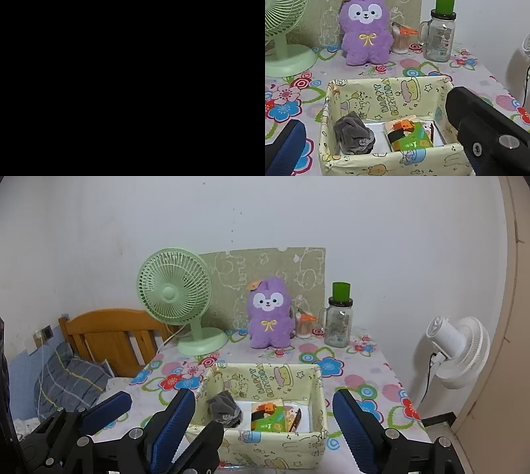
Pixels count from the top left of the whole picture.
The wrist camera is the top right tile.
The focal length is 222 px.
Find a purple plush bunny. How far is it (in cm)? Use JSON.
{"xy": [367, 30], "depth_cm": 57.2}
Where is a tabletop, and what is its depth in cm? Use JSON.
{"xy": [265, 98], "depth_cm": 43.9}
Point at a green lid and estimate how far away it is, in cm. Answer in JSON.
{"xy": [445, 4], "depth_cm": 55.7}
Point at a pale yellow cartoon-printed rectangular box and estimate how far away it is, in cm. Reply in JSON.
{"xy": [392, 174], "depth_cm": 23.0}
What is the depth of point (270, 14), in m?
0.41
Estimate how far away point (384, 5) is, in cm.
61.1
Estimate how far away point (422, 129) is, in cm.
30.2
